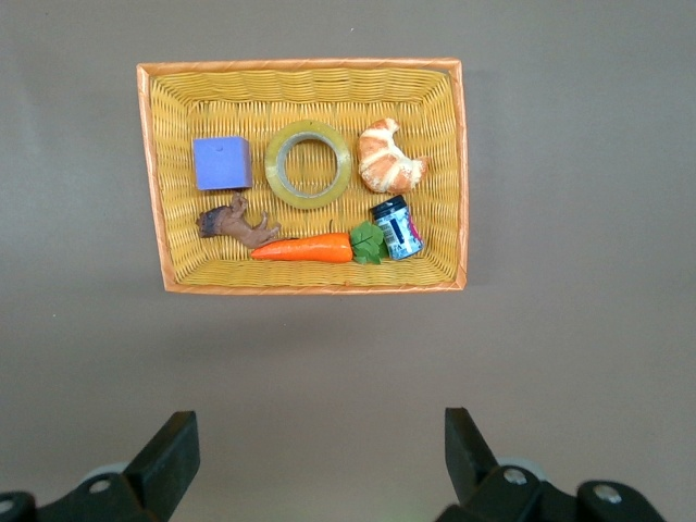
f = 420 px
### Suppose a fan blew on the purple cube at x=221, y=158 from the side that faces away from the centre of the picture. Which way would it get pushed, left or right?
right

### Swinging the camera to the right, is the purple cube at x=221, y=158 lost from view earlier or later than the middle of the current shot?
earlier

